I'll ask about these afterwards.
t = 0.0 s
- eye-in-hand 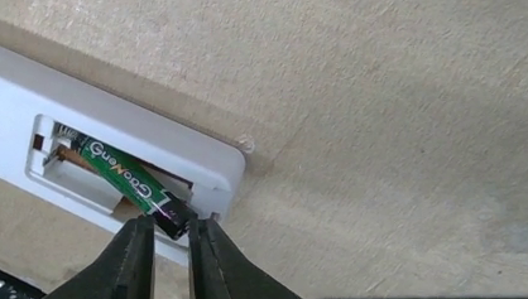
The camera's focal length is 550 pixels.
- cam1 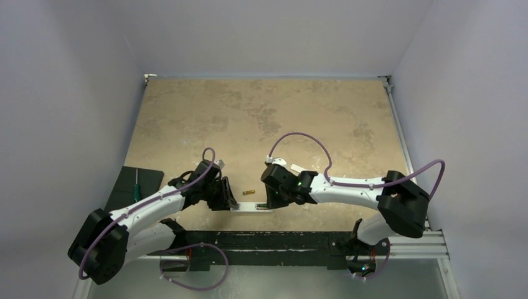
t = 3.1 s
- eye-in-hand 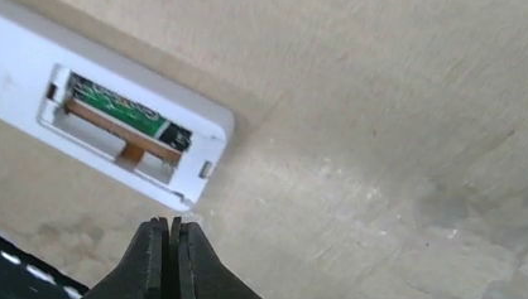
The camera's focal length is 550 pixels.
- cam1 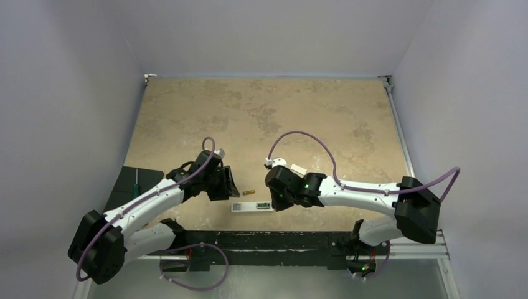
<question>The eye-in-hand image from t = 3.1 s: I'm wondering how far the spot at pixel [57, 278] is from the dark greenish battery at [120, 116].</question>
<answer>About 9.1 cm.</answer>
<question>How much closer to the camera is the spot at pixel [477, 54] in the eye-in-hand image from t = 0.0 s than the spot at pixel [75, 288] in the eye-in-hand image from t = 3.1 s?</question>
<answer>7.7 cm.</answer>
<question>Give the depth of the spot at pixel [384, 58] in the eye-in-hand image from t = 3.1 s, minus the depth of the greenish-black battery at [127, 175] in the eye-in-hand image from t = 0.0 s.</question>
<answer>2.7 cm.</answer>
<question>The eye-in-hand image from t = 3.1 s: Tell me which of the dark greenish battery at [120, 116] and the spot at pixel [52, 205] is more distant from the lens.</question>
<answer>The spot at pixel [52, 205].</answer>
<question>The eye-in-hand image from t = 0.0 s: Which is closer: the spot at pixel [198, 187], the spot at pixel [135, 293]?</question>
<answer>The spot at pixel [135, 293].</answer>
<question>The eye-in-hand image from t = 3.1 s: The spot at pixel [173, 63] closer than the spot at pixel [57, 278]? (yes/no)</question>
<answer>Yes.</answer>
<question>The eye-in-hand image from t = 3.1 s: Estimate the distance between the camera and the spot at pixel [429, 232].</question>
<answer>About 20.2 cm.</answer>
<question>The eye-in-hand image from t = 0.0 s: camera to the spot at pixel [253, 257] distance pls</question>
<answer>About 18.7 cm.</answer>
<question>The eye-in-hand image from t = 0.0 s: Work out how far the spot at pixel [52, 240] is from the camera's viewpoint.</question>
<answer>About 19.9 cm.</answer>
